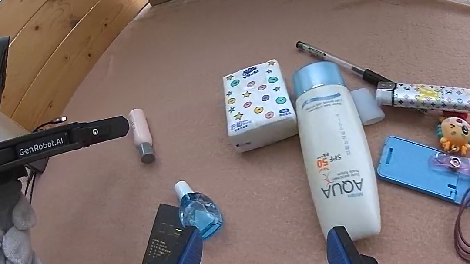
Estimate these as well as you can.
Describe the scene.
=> Several small personal items are spread over a brownish-pink surface, including a white sunscreen bottle, a patterned tissue pack, a pen and a small blue bottle. A black arm marked GenRobot.AI reaches in from the left, and dark gripper tips show at the bottom edge. Wooden planks are visible at the upper left.
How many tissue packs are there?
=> One
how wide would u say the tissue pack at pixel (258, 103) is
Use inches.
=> approximately 2.1 in
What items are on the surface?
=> Sunscreen bottle, tissue pack, pen, small blue bottle, pink tube, black box, blue holder, patterned tube, orange toy
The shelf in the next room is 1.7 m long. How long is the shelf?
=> 1.7 m
